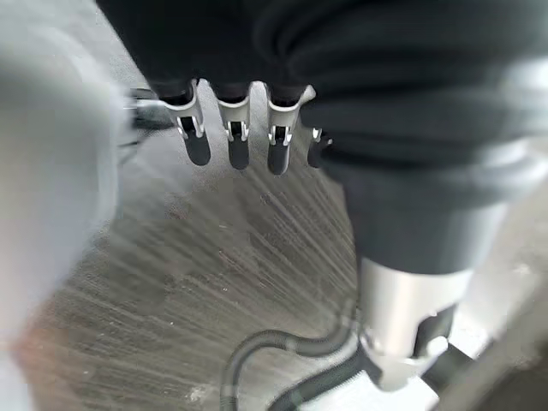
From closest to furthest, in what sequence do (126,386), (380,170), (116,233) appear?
1. (380,170)
2. (116,233)
3. (126,386)

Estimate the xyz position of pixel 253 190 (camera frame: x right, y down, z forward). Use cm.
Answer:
(-7.1, -8.3, 73.3)

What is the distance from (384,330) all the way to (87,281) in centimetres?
75.1

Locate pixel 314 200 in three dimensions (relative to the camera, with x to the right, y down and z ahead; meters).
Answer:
(0.111, -0.062, 0.830)

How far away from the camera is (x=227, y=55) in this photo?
7.4cm

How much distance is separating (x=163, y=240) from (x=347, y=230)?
590 millimetres

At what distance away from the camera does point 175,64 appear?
0.259 ft

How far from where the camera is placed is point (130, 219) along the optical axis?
2.068 ft

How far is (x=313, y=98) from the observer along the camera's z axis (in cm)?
6.6

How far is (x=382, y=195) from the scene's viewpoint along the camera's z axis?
0.063 metres

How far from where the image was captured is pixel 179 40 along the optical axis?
0.072 metres

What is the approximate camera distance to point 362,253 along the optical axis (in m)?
0.075

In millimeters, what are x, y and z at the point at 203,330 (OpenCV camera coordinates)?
(-238, 347, 846)

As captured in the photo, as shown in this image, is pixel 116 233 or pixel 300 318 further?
pixel 300 318

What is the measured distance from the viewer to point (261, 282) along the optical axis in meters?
0.868

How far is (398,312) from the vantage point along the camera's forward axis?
74mm

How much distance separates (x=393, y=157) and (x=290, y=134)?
0.116 meters

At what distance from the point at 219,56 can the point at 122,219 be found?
0.649m

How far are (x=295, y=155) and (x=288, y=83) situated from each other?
2.212 feet

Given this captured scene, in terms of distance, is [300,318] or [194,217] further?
[300,318]

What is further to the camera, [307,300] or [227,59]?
[307,300]

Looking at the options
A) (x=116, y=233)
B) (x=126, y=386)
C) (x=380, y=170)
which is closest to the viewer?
(x=380, y=170)

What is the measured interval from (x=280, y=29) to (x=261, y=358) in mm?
1099
